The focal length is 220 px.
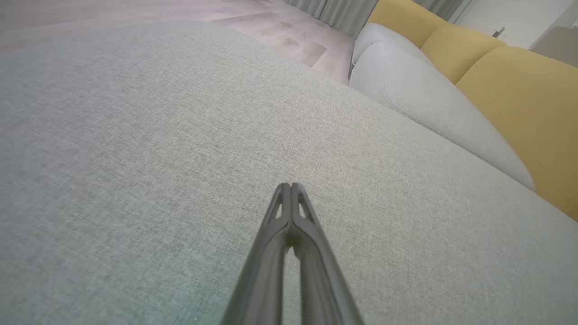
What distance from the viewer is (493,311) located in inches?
6.41

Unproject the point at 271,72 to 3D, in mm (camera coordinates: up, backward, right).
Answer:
(132, -291, -24)

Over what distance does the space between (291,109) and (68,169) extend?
0.19m

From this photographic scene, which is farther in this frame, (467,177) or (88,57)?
(467,177)

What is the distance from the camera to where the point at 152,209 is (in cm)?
12.8

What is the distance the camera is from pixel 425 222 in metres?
0.20

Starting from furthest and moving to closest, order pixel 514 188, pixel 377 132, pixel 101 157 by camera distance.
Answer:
1. pixel 514 188
2. pixel 377 132
3. pixel 101 157

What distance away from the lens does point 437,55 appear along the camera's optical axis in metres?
1.78

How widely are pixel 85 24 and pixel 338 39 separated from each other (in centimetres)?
249.1

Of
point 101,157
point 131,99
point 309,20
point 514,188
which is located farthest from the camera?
point 309,20

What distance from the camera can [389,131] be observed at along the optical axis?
296 millimetres

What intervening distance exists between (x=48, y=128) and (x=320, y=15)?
3.75 meters

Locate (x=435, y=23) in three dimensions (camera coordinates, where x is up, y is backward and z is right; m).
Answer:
(1.489, -2.127, 1.462)

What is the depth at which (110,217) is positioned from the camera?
118 millimetres

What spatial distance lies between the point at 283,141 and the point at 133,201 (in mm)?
121

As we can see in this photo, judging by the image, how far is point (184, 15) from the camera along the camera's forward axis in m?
1.31

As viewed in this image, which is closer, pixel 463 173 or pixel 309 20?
pixel 463 173

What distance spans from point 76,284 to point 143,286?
0.03 m

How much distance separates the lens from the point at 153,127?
16.2cm

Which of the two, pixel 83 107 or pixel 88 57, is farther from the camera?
pixel 88 57

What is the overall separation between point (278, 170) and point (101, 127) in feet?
0.42

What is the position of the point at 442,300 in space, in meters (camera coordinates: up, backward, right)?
(-0.093, -0.154, 0.111)

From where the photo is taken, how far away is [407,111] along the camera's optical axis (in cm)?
57.1
